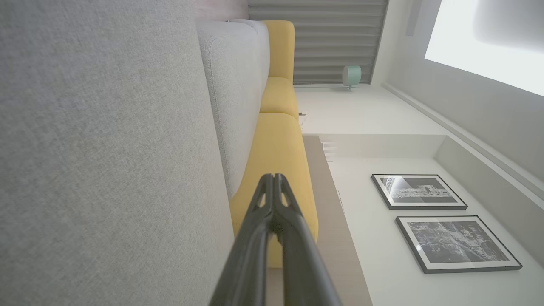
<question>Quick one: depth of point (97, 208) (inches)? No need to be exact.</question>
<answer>6in</answer>
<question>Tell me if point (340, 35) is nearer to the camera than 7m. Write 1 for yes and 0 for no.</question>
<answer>1</answer>
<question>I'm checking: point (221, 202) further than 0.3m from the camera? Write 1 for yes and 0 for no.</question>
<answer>1</answer>
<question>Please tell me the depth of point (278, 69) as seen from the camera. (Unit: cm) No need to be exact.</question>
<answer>270cm</answer>
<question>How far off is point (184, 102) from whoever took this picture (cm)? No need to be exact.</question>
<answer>27cm</answer>
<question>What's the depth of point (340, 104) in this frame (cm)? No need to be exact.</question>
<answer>279cm</answer>
